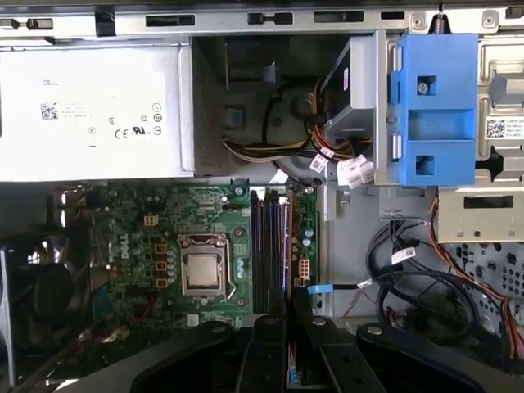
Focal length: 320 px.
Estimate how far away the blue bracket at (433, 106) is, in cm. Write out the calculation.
Actual span ~ 8.1 cm
Opposite edges: (433, 34), (433, 185)
Span in the image = 185 - 34 = 151 px
Distance from the camera = focal length * actual span / span in the image = 320 * 8.1 / 151 = 17.2 cm
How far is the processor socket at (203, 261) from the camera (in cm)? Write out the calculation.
Actual span ~ 6.6 cm
Opposite edges: (203, 234), (203, 296)
Span in the image = 296 - 234 = 62 px
Distance from the camera = focal length * actual span / span in the image = 320 * 6.6 / 62 = 34.1 cm
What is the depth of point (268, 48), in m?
0.186
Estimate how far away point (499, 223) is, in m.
0.188
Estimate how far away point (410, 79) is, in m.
0.174
